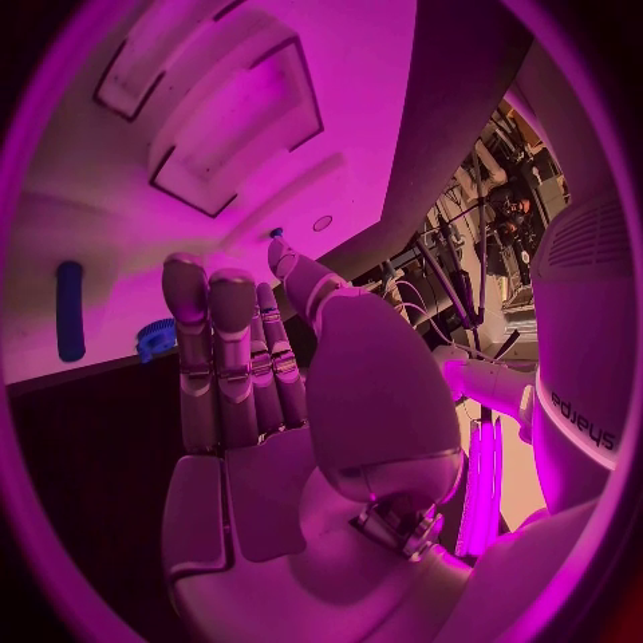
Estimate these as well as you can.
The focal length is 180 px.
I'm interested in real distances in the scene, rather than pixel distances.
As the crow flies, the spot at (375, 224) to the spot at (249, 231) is 216 millimetres.
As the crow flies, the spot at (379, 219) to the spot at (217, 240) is 233 millimetres.
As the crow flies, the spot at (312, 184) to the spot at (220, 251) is 89 millimetres.
